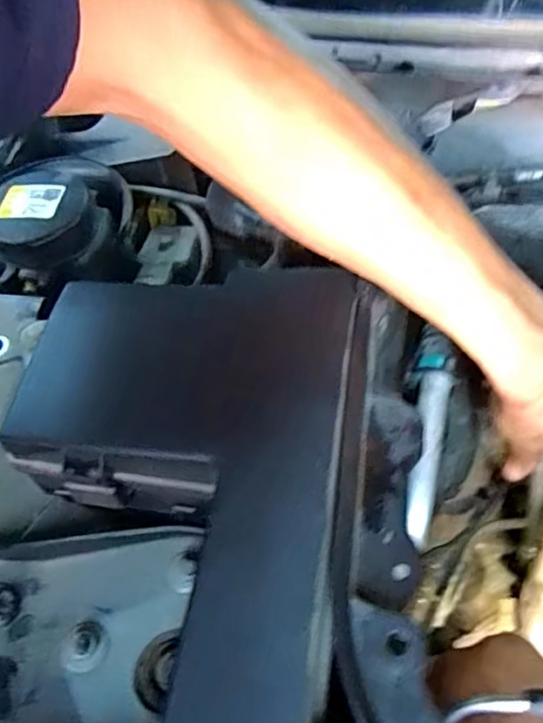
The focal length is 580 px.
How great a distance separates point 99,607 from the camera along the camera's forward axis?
323 millimetres

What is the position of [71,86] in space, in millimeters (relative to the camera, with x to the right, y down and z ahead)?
(-72, -99, 214)

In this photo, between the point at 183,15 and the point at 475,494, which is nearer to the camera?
the point at 183,15

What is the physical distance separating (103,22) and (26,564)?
0.871 ft

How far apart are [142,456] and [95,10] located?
18.4 centimetres

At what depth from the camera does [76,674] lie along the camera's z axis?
304 millimetres

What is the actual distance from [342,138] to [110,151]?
354 mm

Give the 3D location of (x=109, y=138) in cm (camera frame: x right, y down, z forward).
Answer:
(-14.2, -19.6, 52.2)

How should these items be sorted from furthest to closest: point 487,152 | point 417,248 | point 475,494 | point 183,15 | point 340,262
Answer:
point 475,494
point 487,152
point 340,262
point 417,248
point 183,15

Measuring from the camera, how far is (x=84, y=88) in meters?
0.218

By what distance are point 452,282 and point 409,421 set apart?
8.6 centimetres

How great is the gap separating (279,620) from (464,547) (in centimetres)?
32.7

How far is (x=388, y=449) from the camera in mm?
308

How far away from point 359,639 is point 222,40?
0.238 meters

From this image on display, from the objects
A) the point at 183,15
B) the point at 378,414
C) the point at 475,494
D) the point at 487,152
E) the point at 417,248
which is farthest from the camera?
the point at 475,494

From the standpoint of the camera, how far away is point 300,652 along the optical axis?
0.742ft

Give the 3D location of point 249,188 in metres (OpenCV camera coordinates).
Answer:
(-0.009, -0.073, 0.246)

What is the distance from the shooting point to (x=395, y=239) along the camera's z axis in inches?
9.93

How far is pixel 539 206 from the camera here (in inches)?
19.26

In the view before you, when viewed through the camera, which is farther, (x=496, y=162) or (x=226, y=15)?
(x=496, y=162)

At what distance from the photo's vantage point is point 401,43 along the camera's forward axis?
414mm

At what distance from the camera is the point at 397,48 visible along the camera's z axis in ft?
1.369
